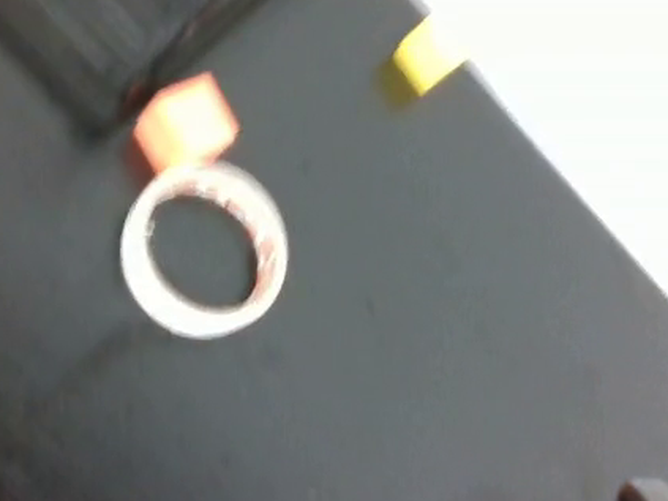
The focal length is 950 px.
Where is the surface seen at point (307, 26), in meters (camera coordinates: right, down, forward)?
(-0.018, -0.151, 0.653)

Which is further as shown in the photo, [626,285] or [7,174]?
[626,285]

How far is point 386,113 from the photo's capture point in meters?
0.668

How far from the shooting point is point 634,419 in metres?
0.705

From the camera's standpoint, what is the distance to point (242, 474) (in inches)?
20.83

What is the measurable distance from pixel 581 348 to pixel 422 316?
5.57 inches

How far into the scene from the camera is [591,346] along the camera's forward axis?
2.314ft

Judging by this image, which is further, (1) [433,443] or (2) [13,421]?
(1) [433,443]

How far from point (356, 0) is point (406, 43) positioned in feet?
0.154

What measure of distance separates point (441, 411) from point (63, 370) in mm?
246

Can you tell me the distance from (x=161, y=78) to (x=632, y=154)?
0.361m

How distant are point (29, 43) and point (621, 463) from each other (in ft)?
1.581

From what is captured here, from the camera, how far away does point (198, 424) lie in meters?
0.525

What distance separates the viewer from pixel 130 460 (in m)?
0.498

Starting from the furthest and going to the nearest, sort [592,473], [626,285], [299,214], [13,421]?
1. [626,285]
2. [592,473]
3. [299,214]
4. [13,421]

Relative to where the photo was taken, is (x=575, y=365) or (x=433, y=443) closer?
(x=433, y=443)

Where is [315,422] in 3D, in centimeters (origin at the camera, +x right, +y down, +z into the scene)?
(-1.1, 10.2, 56.5)

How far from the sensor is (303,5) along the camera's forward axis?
65.7 centimetres

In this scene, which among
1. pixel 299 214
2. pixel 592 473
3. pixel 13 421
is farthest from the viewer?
pixel 592 473

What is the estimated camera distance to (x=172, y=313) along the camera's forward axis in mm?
529

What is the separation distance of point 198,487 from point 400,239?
8.70 inches

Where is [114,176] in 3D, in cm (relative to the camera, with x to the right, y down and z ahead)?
(-12.5, -4.2, 54.4)

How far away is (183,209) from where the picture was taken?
561 mm
